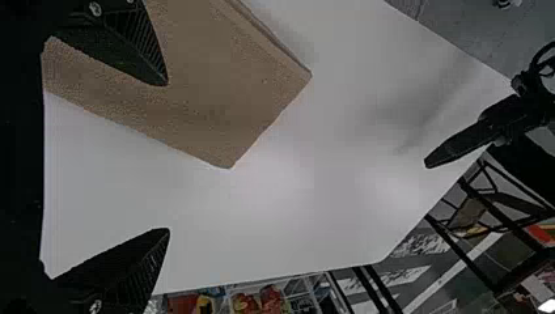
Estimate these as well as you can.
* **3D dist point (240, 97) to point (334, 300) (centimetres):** 280.8
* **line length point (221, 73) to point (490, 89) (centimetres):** 53.0
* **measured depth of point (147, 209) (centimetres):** 40.5
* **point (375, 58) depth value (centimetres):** 39.6
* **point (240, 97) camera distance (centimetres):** 31.9
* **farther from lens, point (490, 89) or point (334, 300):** point (334, 300)
